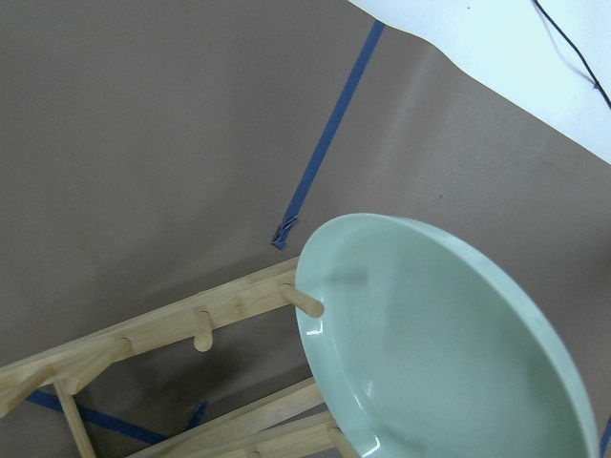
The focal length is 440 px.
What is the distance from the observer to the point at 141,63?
35.5 centimetres

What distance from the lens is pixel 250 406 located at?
0.366 metres

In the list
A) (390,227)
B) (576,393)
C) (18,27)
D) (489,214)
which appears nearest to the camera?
(576,393)

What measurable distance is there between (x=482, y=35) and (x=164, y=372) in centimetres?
51.8

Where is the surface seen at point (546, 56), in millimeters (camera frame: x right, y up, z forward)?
(307, 224, 565)

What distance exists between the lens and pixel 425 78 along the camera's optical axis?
1.348 ft

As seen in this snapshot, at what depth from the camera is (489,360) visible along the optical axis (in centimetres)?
20.8

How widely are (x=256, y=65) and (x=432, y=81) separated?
0.164 meters

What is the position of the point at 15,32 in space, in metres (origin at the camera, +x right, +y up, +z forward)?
(-0.220, 0.151, 0.334)

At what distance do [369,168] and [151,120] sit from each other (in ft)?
0.621

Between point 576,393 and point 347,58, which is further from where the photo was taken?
point 347,58

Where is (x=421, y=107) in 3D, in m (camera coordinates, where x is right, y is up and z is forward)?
(0.107, 0.115, 0.411)

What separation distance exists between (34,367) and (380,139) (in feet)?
1.069

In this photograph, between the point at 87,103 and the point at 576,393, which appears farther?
the point at 87,103

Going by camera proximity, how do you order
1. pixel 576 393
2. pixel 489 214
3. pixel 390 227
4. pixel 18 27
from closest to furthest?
pixel 576 393
pixel 390 227
pixel 18 27
pixel 489 214

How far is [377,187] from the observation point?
40.1cm

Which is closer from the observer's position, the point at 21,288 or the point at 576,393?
the point at 576,393

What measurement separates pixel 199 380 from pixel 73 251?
142mm

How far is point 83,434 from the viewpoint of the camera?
13.28 inches

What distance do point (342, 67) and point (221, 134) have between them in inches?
4.86

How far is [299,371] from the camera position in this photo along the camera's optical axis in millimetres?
381

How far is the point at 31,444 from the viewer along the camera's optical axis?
335 millimetres

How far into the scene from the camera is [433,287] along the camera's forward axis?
0.218m
